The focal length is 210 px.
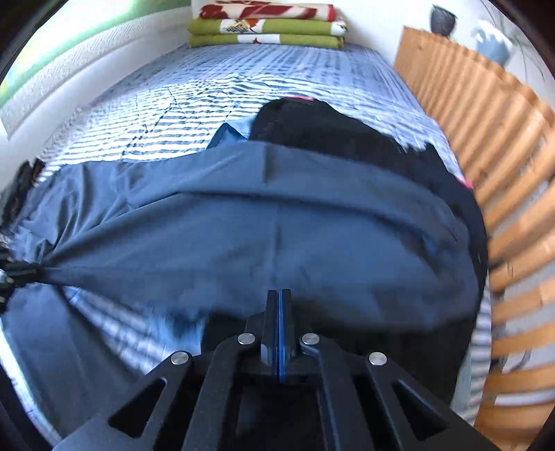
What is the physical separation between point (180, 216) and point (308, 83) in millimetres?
433

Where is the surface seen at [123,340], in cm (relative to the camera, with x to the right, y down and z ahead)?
(-15.2, 9.9, 15.0)

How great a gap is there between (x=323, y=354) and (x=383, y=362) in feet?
0.074

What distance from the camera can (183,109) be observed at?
340 mm

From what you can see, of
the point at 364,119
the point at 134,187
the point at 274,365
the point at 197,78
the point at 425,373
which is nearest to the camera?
the point at 274,365

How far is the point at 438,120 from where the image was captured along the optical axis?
0.373 m

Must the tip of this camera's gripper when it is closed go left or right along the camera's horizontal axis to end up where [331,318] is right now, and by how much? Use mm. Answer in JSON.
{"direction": "right", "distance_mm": 34}

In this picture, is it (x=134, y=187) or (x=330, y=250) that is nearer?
(x=330, y=250)

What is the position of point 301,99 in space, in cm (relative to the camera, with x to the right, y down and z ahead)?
(3.3, -19.5, 25.0)

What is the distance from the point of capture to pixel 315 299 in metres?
0.139

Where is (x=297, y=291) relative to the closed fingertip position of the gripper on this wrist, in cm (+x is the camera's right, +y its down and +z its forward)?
(1.1, -0.1, 1.1)

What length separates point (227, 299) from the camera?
136 mm

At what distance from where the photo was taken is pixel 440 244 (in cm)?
15.4

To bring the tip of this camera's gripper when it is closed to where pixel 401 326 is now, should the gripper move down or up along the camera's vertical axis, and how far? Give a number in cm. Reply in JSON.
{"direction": "down", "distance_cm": 2.8}

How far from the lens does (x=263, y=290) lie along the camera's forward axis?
140mm

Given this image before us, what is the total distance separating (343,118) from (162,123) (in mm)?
322

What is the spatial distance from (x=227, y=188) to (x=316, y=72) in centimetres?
54.7

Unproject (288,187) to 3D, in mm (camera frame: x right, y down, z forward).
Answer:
(7, -40, 165)

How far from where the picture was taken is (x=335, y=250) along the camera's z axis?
0.154 meters

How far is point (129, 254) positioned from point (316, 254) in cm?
15.4

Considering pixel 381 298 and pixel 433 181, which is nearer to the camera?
pixel 381 298

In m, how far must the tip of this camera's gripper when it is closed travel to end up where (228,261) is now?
0.046

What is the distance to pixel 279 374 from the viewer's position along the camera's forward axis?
2.59 inches

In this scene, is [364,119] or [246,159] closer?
[246,159]

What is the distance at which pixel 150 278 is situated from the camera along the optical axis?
0.144 metres

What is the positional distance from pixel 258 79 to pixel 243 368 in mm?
543

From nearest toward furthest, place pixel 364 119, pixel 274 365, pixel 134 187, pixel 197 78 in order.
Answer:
1. pixel 274 365
2. pixel 134 187
3. pixel 364 119
4. pixel 197 78
